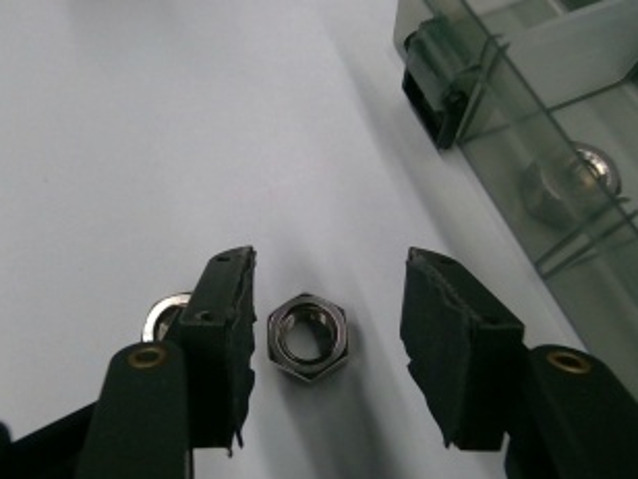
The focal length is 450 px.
Question: How much is the width of the silvery hex nut at pixel [309, 307] (cm)? Use a full sentence.
Answer: Width-wise, the silvery hex nut at pixel [309, 307] comes in at 2.0 centimetres.

